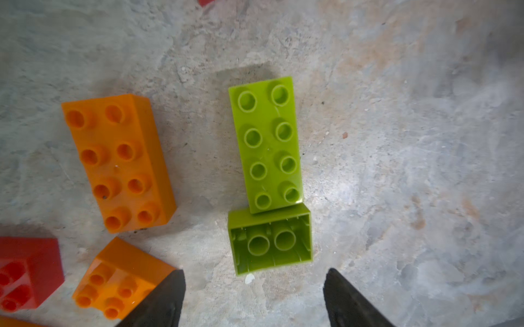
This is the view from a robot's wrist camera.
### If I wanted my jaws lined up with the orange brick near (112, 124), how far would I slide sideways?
left by 62 mm

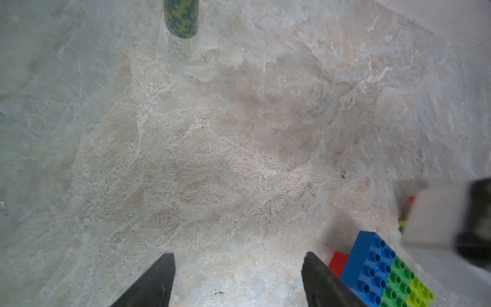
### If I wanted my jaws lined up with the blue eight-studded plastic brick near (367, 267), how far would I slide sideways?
right by 121 mm

